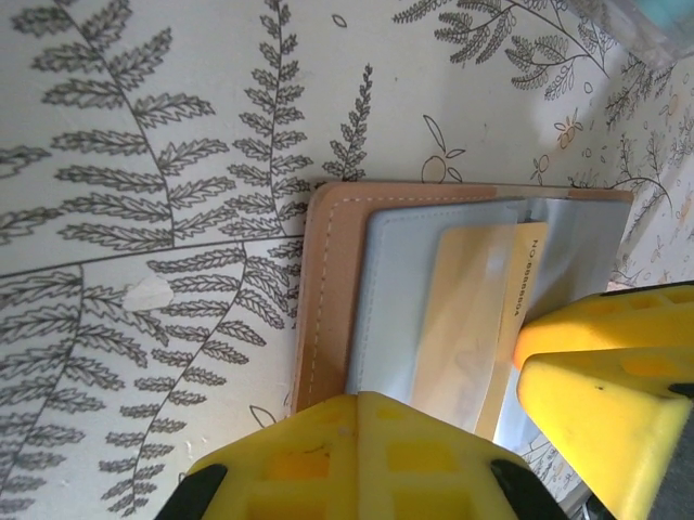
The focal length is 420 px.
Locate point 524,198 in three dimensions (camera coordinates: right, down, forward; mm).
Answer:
(50, -18, 121)

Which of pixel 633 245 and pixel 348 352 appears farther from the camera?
pixel 633 245

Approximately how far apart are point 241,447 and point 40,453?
0.030 m

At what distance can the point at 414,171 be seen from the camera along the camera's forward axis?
0.320ft

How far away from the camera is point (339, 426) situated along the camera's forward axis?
75 mm

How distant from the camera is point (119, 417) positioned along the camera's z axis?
0.232 feet

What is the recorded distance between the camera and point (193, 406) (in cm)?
7.9

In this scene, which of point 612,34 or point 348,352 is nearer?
point 348,352

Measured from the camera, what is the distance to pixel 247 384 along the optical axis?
85 millimetres

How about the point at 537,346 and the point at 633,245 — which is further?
the point at 633,245

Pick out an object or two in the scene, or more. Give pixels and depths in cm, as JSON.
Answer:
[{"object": "wallet", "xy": [325, 303], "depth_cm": 8.6}]

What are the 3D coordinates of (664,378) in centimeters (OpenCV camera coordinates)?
(7.0, 2.6, 9.3)

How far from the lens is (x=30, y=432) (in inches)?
2.47

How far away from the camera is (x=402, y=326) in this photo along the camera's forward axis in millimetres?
101

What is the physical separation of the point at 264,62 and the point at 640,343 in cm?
12.9

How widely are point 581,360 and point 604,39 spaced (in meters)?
0.103

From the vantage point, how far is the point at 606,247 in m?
0.171

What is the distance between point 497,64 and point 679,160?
177 millimetres
